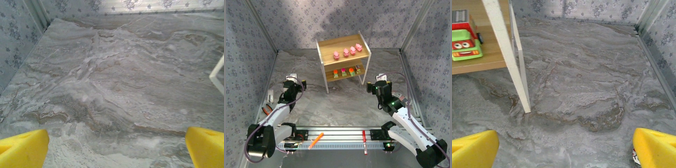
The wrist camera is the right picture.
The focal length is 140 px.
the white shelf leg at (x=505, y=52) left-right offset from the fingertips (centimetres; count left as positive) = 6.7
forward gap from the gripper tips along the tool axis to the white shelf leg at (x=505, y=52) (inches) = 3.2
